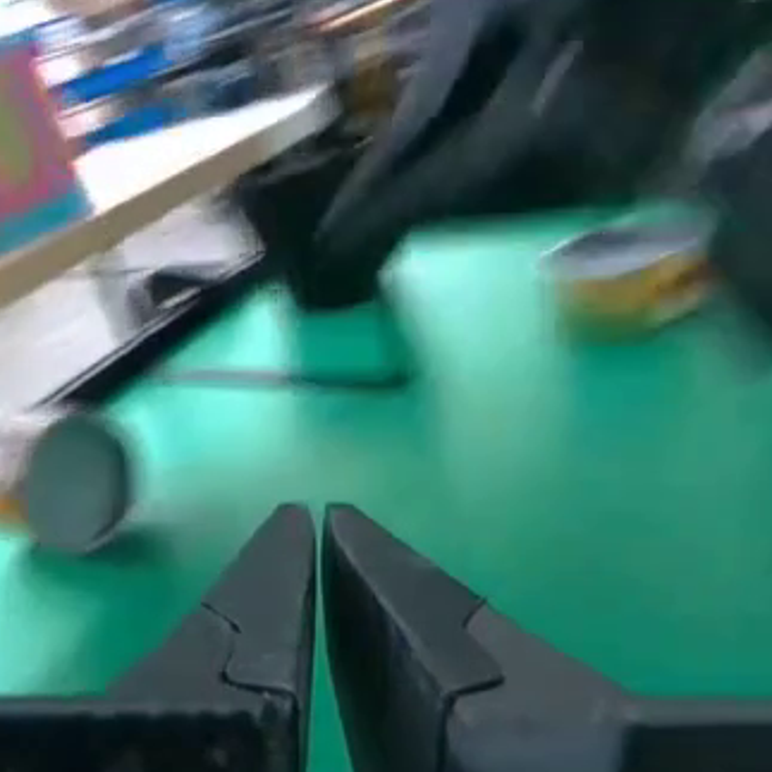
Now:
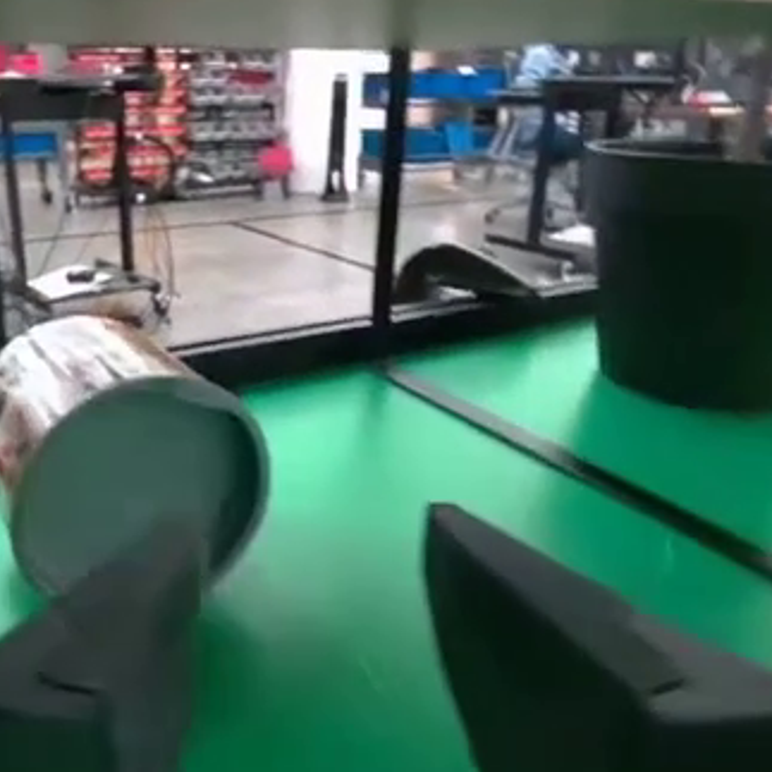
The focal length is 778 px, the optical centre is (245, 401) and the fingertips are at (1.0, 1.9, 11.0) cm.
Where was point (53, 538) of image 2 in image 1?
[55, 522]
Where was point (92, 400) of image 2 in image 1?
[40, 440]
